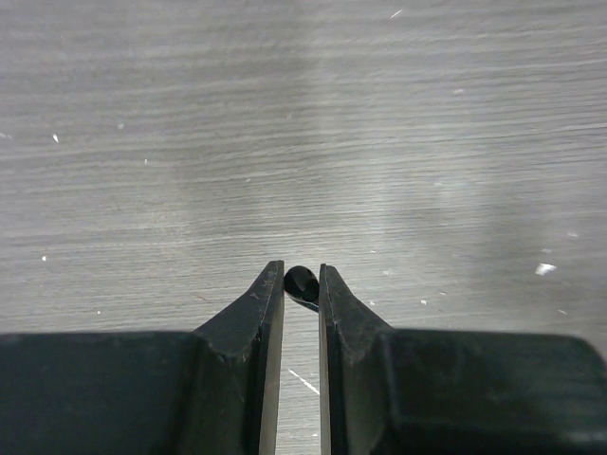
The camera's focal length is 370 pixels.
What's the camera depth reading for the spot at <267, 209> in centimeters?
21.9 centimeters
Find the depth of the spot at <468, 258>. Report lengths in centimeters.
23.6 centimeters
Let me check the distance from the spot at <172, 216> to the spot at <267, 209>. Report lengths in centimeters.
5.6 centimeters
Quick check: how far is the spot at <217, 289> from the spot at <248, 233> in centimeters?
4.2 centimeters
How far does the spot at <394, 193> lie from the point of view of this shot in centimeters?
22.1 centimeters
